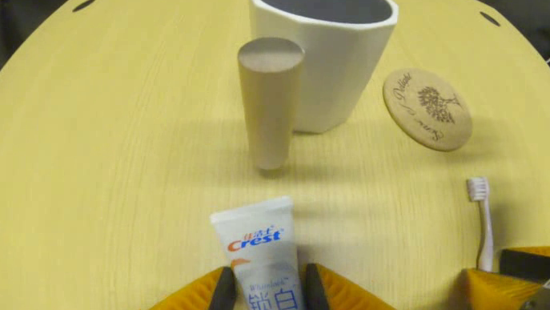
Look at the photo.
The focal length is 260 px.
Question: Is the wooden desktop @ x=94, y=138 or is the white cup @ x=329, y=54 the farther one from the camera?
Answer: The wooden desktop

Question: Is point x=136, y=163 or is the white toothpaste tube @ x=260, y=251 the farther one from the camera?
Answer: Point x=136, y=163

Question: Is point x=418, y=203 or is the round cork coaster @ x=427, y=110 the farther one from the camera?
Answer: The round cork coaster @ x=427, y=110

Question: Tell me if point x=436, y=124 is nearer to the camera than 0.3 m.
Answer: Yes

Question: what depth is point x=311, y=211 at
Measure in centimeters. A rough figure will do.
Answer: 15 cm

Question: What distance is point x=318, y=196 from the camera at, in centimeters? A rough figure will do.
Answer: 16 cm

